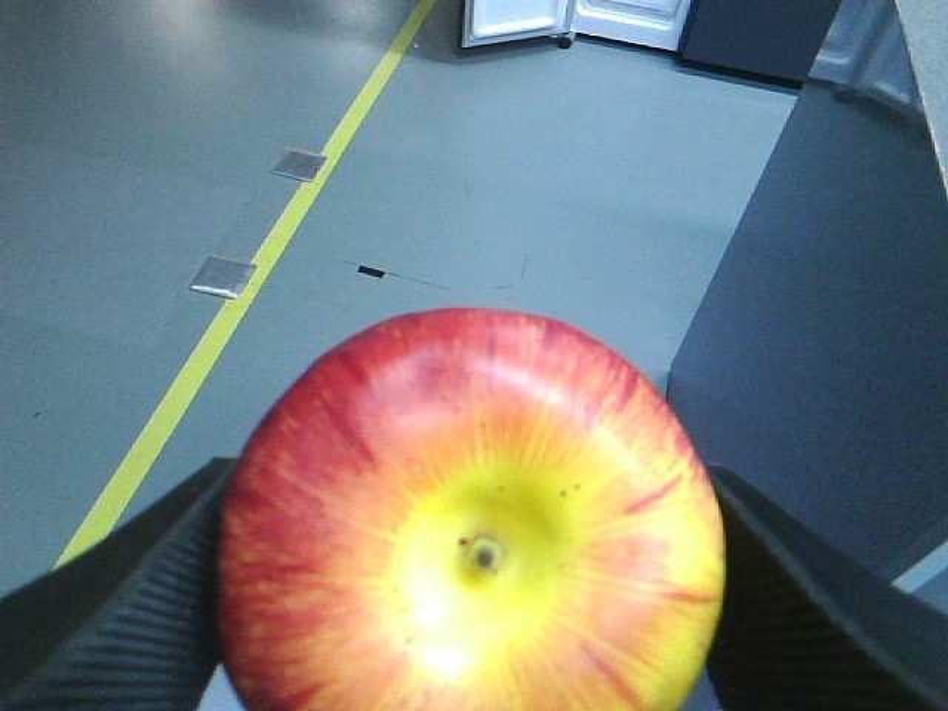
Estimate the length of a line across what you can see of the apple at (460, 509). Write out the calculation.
Actual size ~ 7.0 cm
Edges: (224, 509), (717, 509)
Size in the image = 717 - 224 = 493 px
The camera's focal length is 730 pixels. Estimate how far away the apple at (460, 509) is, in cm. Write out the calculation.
Distance = focal length * actual size / size in the image = 730 * 7.0 / 493 = 10.4 cm
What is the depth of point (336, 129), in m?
2.131
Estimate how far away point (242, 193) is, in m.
1.934
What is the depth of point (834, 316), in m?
0.758
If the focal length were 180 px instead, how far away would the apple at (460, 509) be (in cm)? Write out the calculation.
Distance = focal length * actual size / size in the image = 180 * 7.0 / 493 = 2.6 cm
